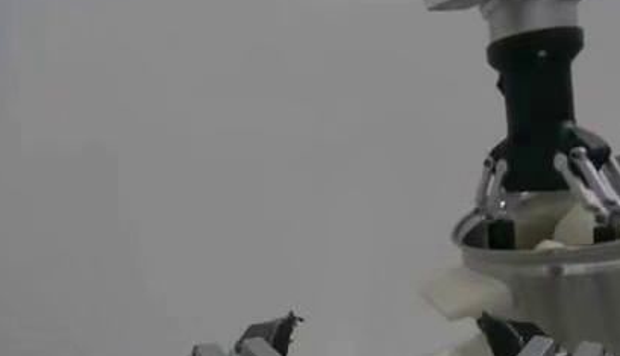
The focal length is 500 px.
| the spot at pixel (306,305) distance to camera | 26.6 inches. |
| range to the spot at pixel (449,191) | 26.5 inches. |
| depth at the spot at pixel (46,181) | 25.8 inches. |
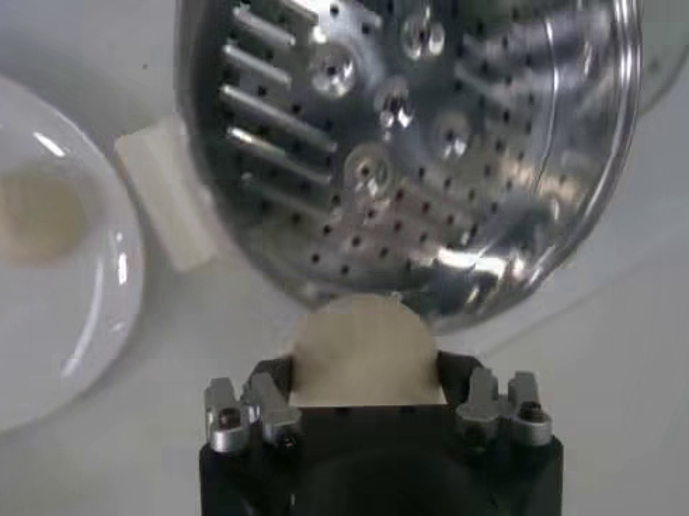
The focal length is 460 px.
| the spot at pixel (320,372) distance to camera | 9.0 inches. |
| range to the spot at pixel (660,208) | 25.0 inches. |
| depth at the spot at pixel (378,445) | 5.7 inches. |
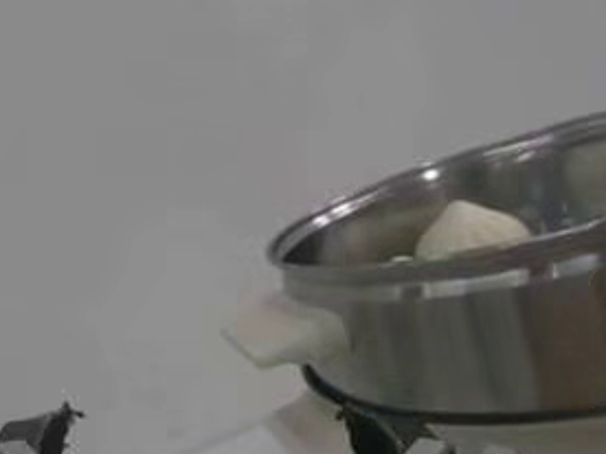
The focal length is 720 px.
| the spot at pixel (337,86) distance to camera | 28.0 inches. |
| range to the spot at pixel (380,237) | 19.9 inches. |
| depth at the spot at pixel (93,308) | 25.8 inches. |
